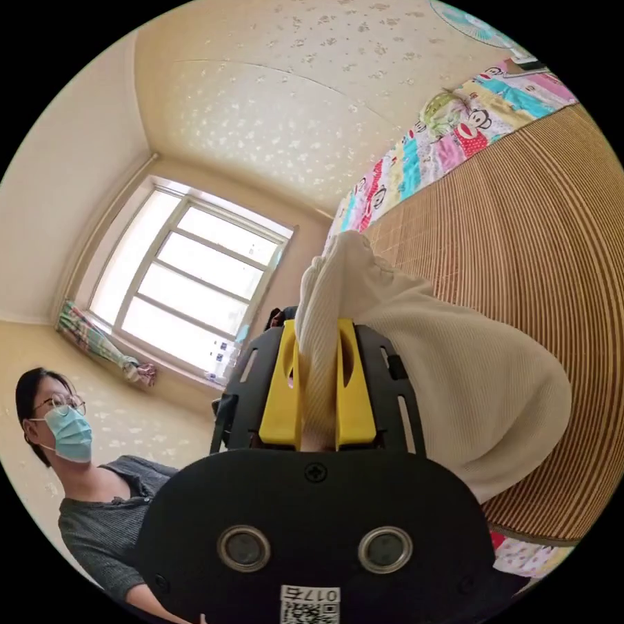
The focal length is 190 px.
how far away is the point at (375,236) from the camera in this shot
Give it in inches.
Around 29.7 inches

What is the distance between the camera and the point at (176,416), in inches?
Around 49.1 inches

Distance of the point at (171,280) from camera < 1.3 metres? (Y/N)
N

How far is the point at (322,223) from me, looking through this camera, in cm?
Around 198.7 centimetres

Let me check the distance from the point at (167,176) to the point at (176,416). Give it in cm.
Around 250.0 centimetres

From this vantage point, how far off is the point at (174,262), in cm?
Around 173.1 centimetres

